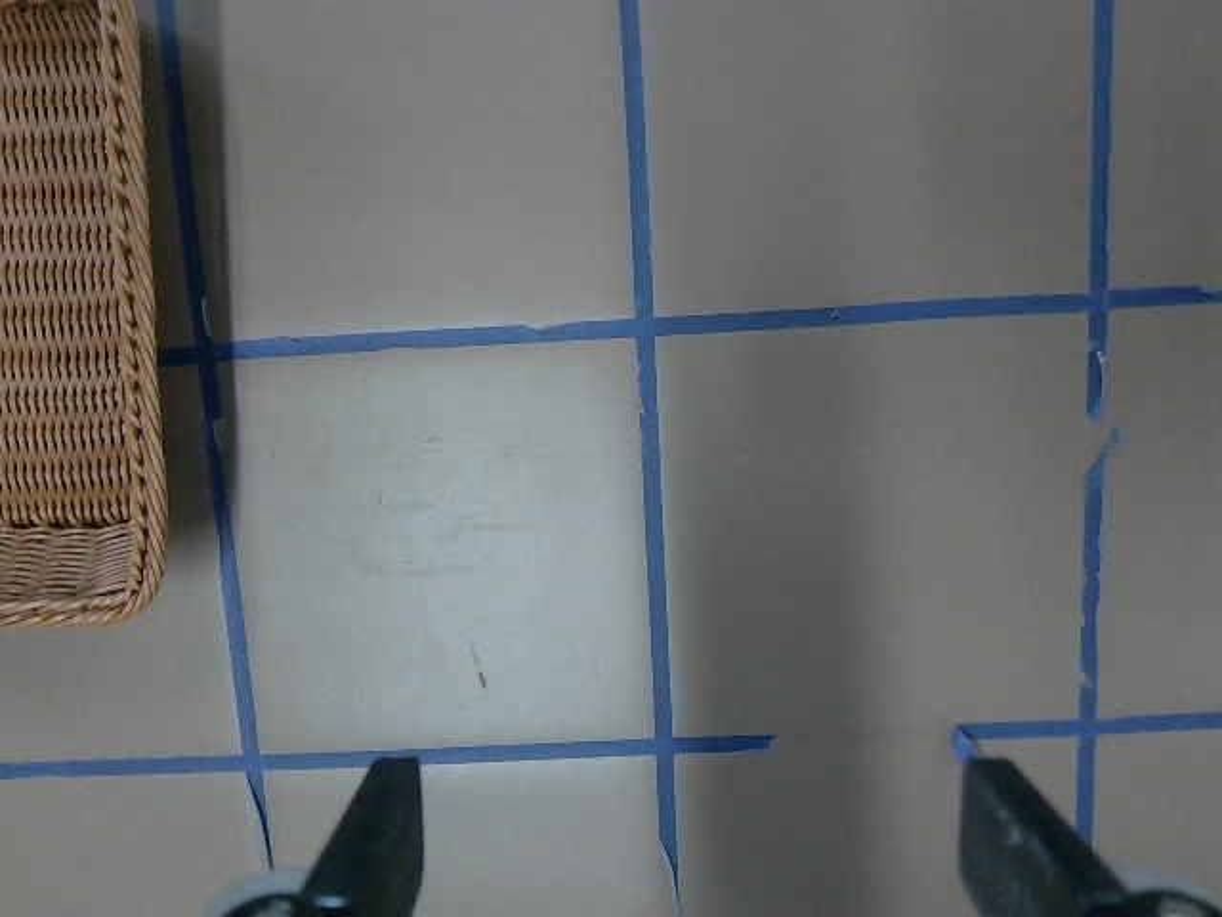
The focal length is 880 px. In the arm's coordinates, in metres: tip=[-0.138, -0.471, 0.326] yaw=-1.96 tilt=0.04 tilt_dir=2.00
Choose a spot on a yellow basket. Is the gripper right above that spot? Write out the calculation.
Yellow basket: at (83, 469)
Where the gripper would land: (654, 485)
Offset right in the image ≈ -0.309 m
Offset up in the image ≈ 0.014 m
Image right, in the arm's axes = (cos(yaw), sin(yaw)) = (cos(-1.96), sin(-1.96)) = (-0.379, -0.925)
Image up, in the arm's axes = (-sin(yaw), cos(yaw)) = (0.925, -0.379)
Move = offset right · image right + offset up · image up = -0.309 · (-0.379, -0.925) + 0.014 · (0.925, -0.379) = (0.130, 0.281) m
Goal = tip + move = (-0.138, -0.471) + (0.130, 0.281) = (-0.008, -0.190) m
Distance to move = √(0.130² + 0.281²) = 0.310 m
Lined up (within 0.02 m)? 0.310 ≥ 0.02, so no
